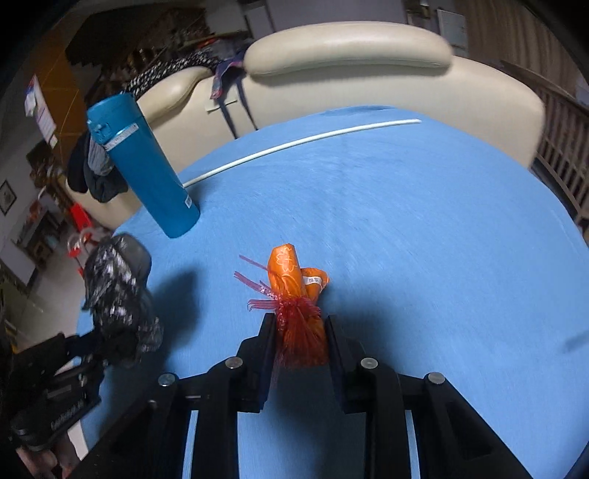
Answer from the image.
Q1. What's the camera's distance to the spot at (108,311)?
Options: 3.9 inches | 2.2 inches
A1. 3.9 inches

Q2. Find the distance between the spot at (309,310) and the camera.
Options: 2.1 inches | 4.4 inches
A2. 4.4 inches

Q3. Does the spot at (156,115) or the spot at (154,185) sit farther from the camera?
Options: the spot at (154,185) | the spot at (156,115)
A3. the spot at (156,115)

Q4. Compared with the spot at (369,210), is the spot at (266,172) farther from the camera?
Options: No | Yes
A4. Yes

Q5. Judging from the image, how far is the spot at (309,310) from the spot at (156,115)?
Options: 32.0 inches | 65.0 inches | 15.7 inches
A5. 32.0 inches

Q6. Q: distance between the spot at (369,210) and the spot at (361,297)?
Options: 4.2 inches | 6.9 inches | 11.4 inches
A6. 4.2 inches

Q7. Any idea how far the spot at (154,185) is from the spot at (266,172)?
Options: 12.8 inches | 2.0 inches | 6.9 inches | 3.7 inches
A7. 6.9 inches

